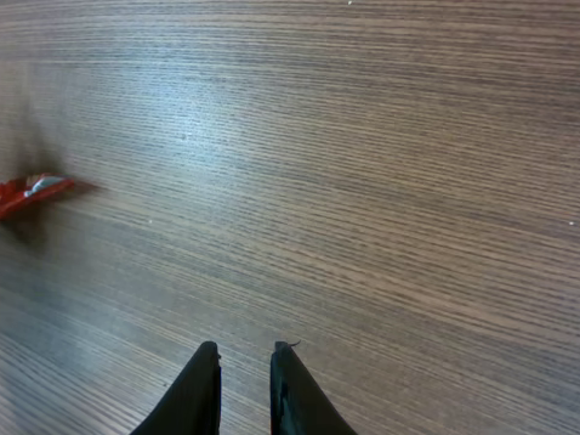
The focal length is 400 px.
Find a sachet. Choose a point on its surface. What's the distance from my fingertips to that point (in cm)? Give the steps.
Where the fingertips would meet: at (244, 360), depth: about 9.5 cm
Sachet: at (7, 195), depth: about 28.9 cm
Forward = object depth - fingertip depth = 28.9 - 9.5 = 19.4 cm
Right of the fingertips: about -17.5 cm
Down from the fingertips: about -5.0 cm
Straight-line distance = sqrt(forward^2 + right^2 + down^2) = sqrt(19.4^2 + (-17.5)^2 + (-5.0)^2) = 26.6 cm
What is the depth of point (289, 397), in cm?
6.6
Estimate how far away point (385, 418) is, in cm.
20.3
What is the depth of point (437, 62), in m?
0.187
